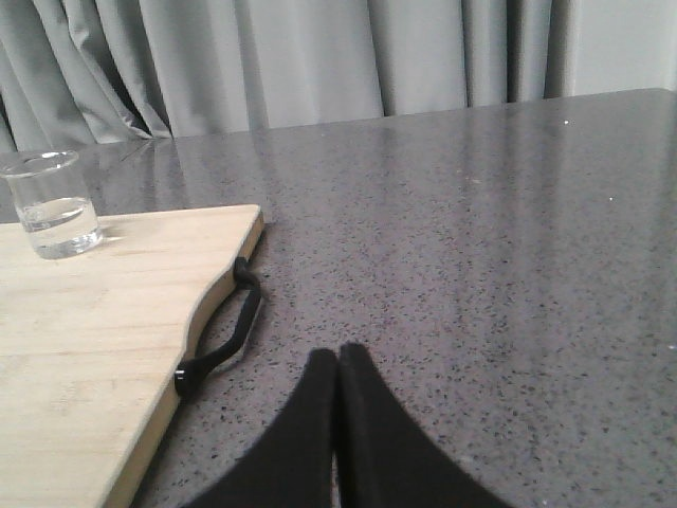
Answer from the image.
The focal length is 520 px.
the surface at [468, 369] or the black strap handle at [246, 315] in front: the surface at [468, 369]
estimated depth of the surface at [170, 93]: 68.9 centimetres
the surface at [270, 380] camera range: 23.8 centimetres
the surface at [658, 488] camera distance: 17.0 centimetres
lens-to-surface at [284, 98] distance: 70.6 centimetres
